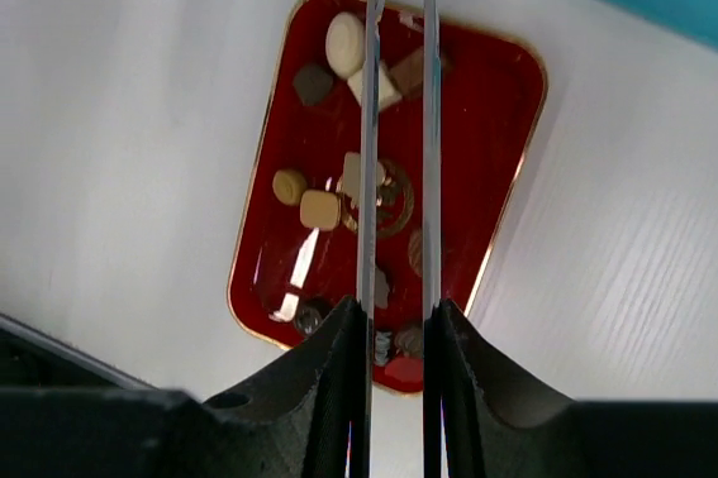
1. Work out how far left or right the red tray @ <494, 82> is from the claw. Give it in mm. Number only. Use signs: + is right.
+55
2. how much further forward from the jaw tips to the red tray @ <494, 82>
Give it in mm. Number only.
190
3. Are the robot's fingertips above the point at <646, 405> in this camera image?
yes
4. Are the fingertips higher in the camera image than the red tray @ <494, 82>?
no
